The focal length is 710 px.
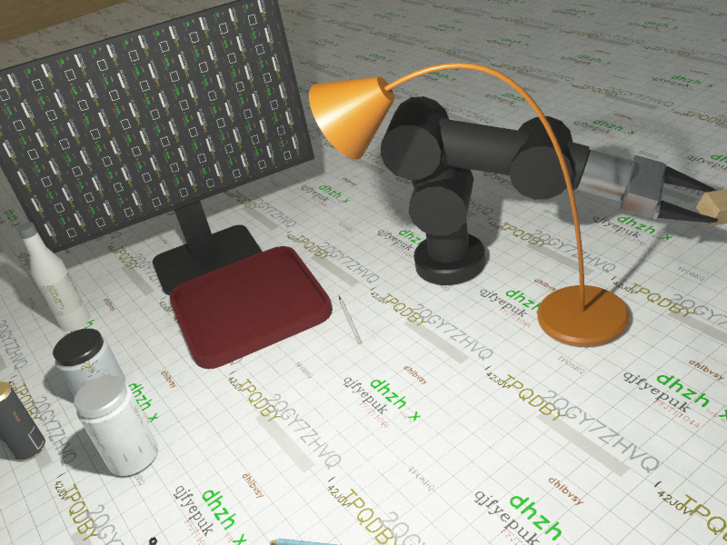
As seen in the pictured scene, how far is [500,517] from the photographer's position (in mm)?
927

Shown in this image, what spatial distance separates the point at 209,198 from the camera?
1.776 metres

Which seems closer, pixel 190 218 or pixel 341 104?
pixel 341 104

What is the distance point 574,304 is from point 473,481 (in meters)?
0.385

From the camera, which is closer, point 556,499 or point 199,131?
point 556,499

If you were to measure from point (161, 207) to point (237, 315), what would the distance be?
0.281 m

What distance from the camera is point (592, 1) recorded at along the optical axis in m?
2.467

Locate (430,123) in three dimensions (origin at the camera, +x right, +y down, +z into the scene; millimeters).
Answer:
(110, -245, 1179)

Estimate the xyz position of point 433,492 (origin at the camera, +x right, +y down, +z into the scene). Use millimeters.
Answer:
(96, 301, 974)

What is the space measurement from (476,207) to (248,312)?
53.7 centimetres

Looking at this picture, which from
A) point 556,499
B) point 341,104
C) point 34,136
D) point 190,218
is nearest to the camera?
point 556,499

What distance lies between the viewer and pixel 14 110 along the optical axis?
124.1cm

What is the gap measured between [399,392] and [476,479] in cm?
20.5

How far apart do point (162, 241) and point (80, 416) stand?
26.84 inches

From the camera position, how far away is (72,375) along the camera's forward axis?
1180mm

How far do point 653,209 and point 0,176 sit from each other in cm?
182.2

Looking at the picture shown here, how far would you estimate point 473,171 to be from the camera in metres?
1.661

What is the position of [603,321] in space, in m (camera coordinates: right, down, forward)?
(0.391, 0.079, 1.161)

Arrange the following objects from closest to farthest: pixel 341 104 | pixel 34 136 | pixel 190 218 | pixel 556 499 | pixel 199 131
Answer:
pixel 556 499 → pixel 341 104 → pixel 34 136 → pixel 199 131 → pixel 190 218

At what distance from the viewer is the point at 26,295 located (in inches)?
61.28

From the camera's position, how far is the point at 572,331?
1.153 metres

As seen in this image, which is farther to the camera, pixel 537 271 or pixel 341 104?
pixel 537 271

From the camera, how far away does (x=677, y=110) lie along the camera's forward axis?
1.731m
